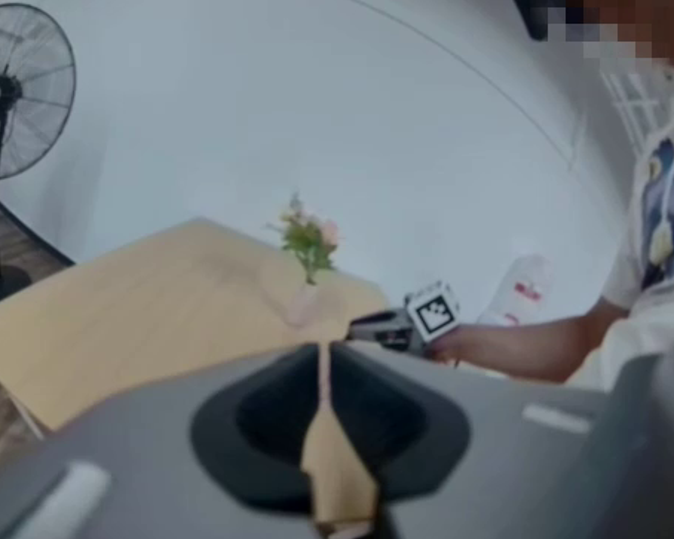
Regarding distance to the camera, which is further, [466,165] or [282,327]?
[466,165]

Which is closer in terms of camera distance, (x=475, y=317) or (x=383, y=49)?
(x=383, y=49)

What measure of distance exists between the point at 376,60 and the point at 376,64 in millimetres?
25

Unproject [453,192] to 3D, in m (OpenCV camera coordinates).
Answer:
(0.657, -0.411, 1.128)

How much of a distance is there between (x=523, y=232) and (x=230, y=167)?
1.89 metres

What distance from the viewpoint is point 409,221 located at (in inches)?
45.17

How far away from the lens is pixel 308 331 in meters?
0.60

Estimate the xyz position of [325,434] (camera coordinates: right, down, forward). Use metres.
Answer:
(-0.015, 0.282, 0.348)

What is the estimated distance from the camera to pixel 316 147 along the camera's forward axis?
0.94 meters

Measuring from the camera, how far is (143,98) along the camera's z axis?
68.4 cm

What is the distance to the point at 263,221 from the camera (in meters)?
1.03

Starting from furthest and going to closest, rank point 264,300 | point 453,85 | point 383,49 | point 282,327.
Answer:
point 453,85
point 383,49
point 264,300
point 282,327

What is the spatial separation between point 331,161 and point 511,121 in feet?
3.97

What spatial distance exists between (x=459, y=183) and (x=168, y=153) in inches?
61.04

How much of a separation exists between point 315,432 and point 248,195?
38.06 inches

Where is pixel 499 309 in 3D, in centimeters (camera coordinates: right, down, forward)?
(115.8, 31.8, 144.4)

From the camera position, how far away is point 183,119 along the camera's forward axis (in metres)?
0.78

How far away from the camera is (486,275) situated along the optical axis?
54.98 inches

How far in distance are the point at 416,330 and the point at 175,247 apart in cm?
72.5

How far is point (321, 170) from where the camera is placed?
38.55 inches

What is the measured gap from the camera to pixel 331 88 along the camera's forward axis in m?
0.84

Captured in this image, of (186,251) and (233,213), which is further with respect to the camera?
(233,213)

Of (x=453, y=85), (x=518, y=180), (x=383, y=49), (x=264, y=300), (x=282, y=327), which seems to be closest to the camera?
(x=282, y=327)
